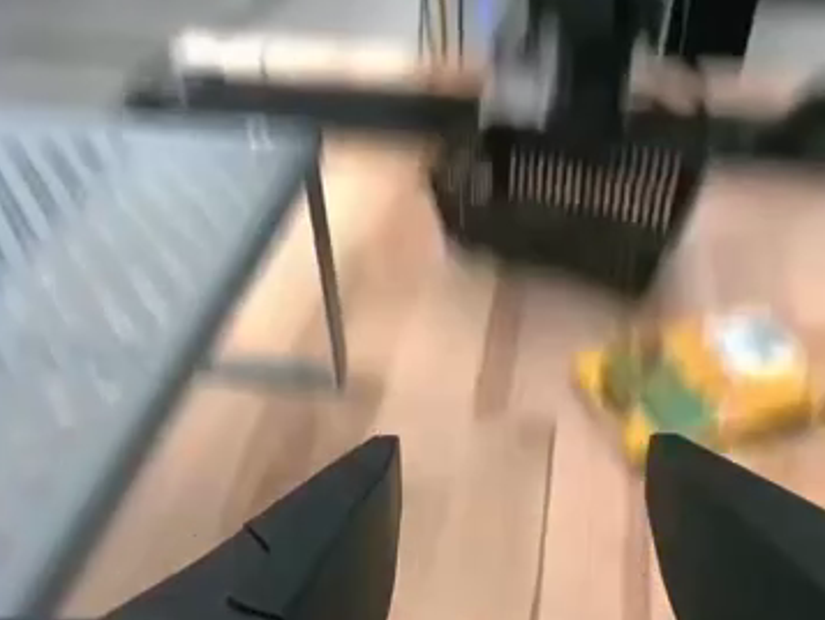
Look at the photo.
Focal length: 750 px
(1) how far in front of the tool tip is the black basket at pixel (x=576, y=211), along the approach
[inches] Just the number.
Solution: 12.5
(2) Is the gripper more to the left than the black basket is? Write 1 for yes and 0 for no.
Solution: 1
